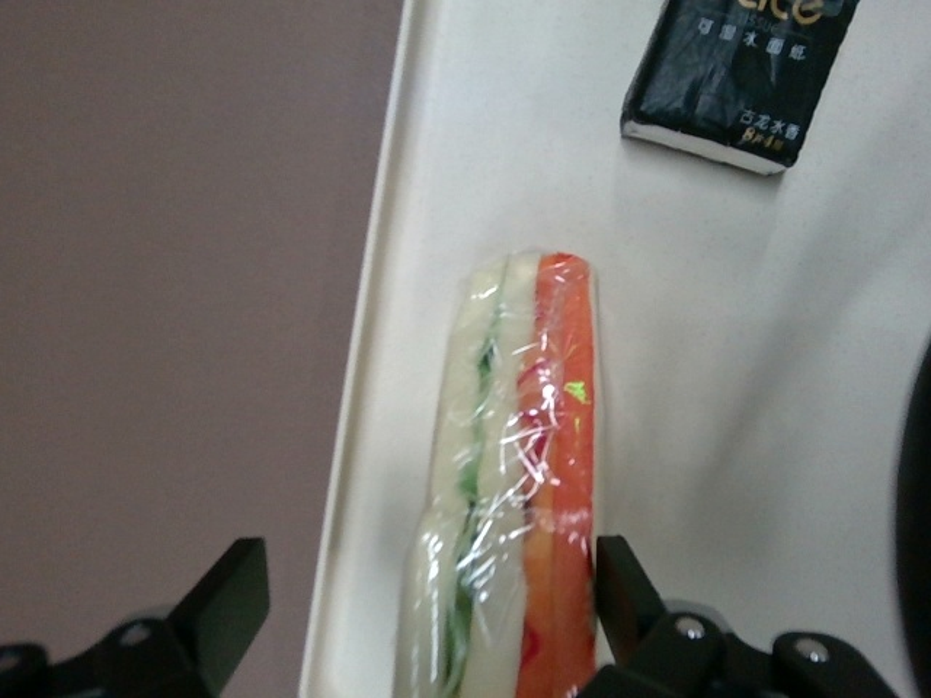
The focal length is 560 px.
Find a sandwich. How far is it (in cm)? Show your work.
Location: (515, 480)
Edges: (429, 475), (593, 476)
Span in the image = sqrt((593 - 429)^2 + (476 - 475)^2) = 164 px
Physical span: about 4.6 cm
Distance from the camera = focal length * physical span / span in the image = 560 * 4.6 / 164 = 15.7 cm
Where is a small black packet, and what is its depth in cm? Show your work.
Location: (742, 71)
Edges: (648, 42), (822, 91)
Span in the image = sqrt((822 - 648)^2 + (91 - 42)^2) = 181 px
Physical span: about 5.1 cm
Distance from the camera = focal length * physical span / span in the image = 560 * 5.1 / 181 = 15.8 cm
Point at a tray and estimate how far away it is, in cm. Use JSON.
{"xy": [698, 365], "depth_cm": 20.3}
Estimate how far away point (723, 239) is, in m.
0.19
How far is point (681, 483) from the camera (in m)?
0.21
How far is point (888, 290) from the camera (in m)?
0.19
